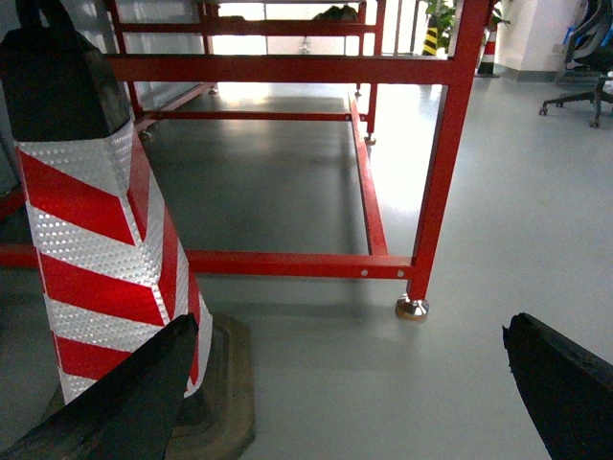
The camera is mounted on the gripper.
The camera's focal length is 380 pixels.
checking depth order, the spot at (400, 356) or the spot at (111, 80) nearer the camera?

spot at (111, 80)

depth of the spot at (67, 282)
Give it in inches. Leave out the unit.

19.6

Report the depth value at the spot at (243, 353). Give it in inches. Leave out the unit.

30.9

